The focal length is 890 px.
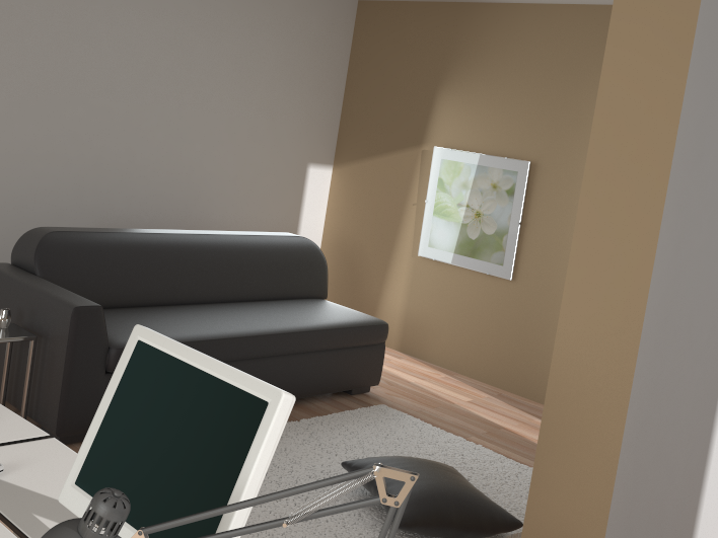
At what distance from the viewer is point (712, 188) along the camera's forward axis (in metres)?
2.66

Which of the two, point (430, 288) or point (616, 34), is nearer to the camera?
point (616, 34)

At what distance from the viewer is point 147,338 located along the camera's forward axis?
185 cm

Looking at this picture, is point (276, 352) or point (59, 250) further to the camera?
point (276, 352)

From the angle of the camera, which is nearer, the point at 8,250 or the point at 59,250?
the point at 59,250

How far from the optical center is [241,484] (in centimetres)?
157

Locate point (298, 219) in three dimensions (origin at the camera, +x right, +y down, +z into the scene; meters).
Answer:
(-0.48, -0.40, 7.07)

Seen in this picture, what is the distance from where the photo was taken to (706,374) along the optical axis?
293 centimetres

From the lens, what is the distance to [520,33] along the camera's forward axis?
603cm

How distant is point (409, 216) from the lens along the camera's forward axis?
22.0ft

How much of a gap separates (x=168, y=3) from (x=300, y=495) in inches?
135

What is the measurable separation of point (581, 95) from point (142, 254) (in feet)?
9.70

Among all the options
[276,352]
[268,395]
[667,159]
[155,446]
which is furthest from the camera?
[276,352]

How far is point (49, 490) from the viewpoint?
204cm

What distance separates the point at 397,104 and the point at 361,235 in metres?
1.06

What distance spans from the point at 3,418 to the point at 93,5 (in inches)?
143

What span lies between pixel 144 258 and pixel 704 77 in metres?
3.27

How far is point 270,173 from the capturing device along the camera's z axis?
6733mm

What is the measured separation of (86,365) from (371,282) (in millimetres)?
3252

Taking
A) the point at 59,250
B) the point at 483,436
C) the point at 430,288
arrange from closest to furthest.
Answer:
the point at 59,250 < the point at 483,436 < the point at 430,288

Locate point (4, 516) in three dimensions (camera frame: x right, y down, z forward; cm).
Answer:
(-74, 51, 190)

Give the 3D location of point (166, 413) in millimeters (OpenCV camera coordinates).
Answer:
(-370, 277, 1743)

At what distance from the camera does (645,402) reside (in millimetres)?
2607
